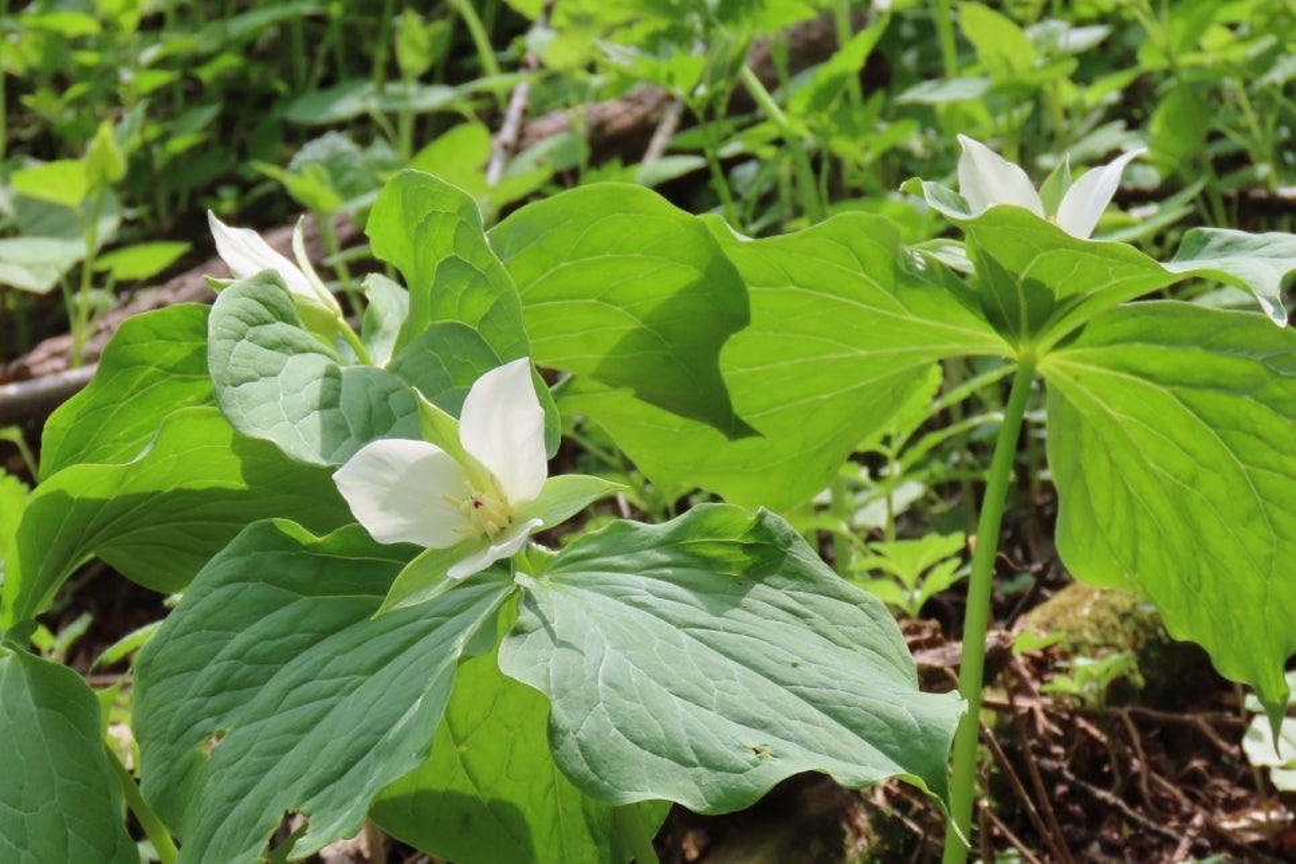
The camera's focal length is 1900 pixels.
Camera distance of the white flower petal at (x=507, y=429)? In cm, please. Its depth is about 46.6cm.
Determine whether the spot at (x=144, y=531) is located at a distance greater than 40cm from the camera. Yes
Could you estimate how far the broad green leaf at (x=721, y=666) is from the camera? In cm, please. About 45.4cm from the camera.
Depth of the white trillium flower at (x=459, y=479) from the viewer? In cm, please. The white trillium flower at (x=459, y=479) sits about 47.4cm away.
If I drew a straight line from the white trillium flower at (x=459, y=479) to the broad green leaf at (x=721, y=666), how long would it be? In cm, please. I'd say 8.1cm.
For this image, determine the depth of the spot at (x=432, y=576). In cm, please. About 47.1cm.
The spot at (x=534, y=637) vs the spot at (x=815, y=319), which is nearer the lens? the spot at (x=534, y=637)
